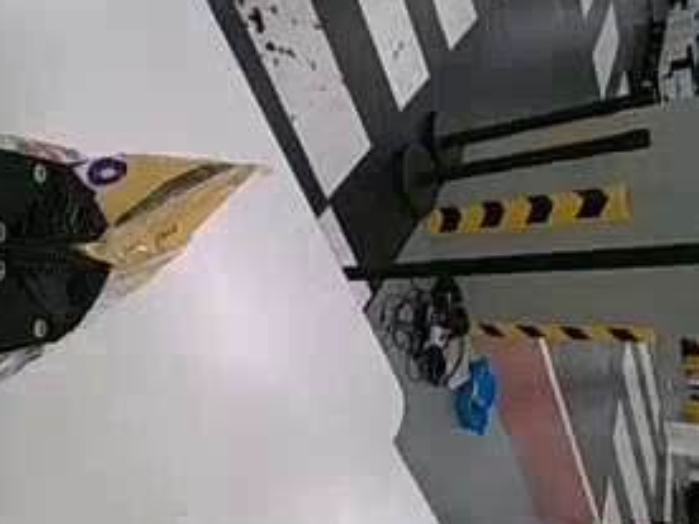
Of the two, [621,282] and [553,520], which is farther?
[553,520]

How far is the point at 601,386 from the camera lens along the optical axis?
5426 mm

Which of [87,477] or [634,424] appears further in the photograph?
[634,424]

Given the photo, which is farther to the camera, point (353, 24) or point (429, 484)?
point (429, 484)

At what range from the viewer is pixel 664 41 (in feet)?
31.976

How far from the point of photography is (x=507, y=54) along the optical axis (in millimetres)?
3760

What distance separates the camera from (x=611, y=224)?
2205 mm

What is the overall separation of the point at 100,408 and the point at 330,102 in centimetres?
174.9

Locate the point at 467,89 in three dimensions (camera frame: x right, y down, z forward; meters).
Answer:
(0.636, -0.952, 3.108)

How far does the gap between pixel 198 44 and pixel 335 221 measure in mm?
1494

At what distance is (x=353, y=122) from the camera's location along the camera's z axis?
6.959 feet

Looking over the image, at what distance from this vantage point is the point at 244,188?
0.538 meters

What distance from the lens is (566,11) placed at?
17.292 feet

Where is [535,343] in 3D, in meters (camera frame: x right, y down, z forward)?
(1.218, 0.538, 3.845)

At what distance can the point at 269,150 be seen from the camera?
0.570 meters

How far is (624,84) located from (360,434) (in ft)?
27.572

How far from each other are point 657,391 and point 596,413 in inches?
145.09
